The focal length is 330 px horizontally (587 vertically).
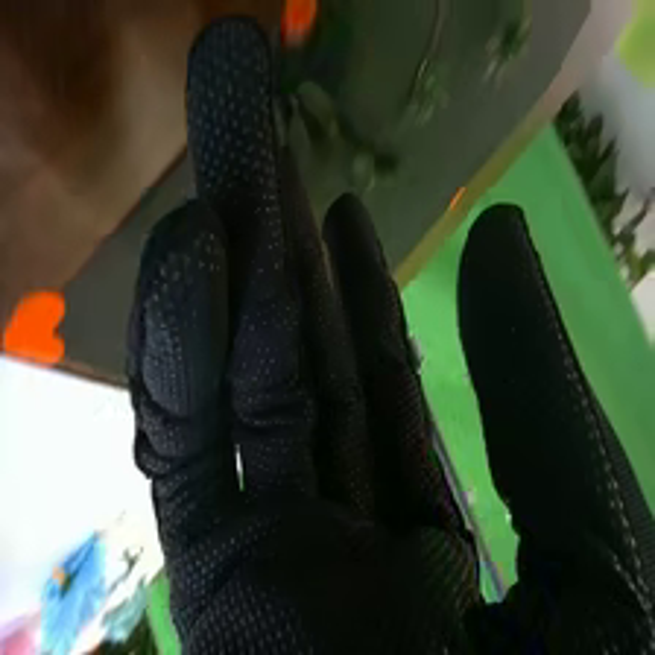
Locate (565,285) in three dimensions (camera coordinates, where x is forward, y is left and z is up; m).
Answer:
(1.303, -0.935, 0.090)

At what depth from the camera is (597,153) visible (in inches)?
87.76

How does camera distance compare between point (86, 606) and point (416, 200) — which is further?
point (416, 200)

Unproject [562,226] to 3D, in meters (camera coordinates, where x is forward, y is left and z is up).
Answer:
(1.325, -0.939, 0.224)

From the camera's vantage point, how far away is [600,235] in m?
1.305

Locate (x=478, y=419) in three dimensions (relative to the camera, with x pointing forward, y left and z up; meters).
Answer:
(1.230, -0.551, -0.199)

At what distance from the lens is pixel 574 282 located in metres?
1.300

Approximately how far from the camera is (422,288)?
4.255 ft

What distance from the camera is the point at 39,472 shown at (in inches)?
6.77

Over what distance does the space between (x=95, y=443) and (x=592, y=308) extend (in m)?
1.597

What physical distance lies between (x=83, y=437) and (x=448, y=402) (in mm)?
1216

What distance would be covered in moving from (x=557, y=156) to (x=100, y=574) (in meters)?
1.650

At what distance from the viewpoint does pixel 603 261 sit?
4.239ft

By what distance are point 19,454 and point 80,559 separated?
108 millimetres

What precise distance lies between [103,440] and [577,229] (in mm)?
1612

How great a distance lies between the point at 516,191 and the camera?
53.02 inches

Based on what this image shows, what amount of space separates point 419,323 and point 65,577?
1.178 metres

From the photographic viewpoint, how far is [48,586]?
23.2 centimetres

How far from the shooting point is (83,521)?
22.5 cm
